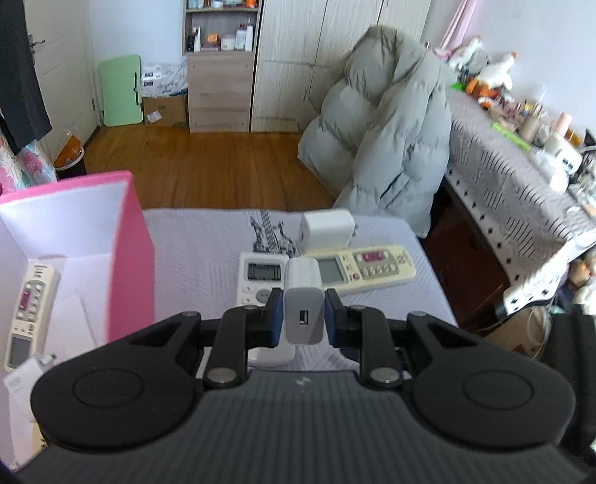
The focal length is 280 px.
Question: Which is farther from the spot the photo was taken from, the square white power adapter or the small white USB wall charger?
Answer: The square white power adapter.

Question: Could you tell me whether the square white power adapter would fit into a gap 8 centimetres wide?
Answer: Yep.

Question: How far does the grey patterned tablecloth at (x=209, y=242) lie from the point of view of this shot? No need to be exact. Say it as you would aloud.
Answer: Thirty-two centimetres.

Question: Could you estimate how far the long cream air-conditioner remote is from the camera? No need to be exact. Say it as you would aloud.
Answer: Thirty-two centimetres.

